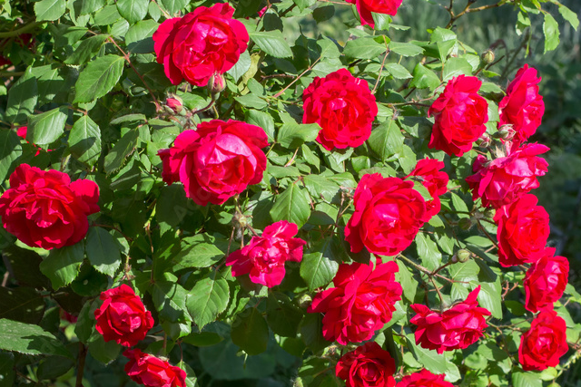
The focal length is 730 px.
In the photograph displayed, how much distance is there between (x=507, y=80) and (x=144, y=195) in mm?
1085

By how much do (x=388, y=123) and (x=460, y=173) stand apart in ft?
1.08

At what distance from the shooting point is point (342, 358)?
1.35 meters

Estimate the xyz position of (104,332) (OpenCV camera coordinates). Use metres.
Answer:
(-0.31, 0.23, 1.25)

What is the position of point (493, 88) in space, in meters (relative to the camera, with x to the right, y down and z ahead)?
(0.39, -0.20, 1.41)

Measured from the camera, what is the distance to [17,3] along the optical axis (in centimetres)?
165

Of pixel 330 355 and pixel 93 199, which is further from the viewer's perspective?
pixel 330 355

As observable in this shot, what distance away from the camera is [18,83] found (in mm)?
1365

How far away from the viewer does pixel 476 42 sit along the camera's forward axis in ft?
16.1

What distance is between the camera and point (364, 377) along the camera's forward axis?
1308mm

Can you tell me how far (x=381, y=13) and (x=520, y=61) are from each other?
1.02 meters

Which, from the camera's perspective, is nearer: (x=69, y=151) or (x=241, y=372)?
(x=69, y=151)

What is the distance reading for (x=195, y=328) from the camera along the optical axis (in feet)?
5.25

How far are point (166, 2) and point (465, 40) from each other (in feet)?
13.0

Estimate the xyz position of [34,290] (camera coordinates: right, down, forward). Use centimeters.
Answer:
(-55, 21, 160)

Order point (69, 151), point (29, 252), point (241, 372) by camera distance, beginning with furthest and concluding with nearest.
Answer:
point (241, 372), point (29, 252), point (69, 151)

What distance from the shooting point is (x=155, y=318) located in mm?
1444

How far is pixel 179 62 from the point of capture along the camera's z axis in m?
1.09

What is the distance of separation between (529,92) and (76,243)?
2.80 feet

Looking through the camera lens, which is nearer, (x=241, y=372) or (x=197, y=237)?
(x=197, y=237)

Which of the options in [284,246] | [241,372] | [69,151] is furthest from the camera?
[241,372]

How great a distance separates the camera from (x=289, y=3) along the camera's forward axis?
1489 mm

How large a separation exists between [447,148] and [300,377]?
53 cm
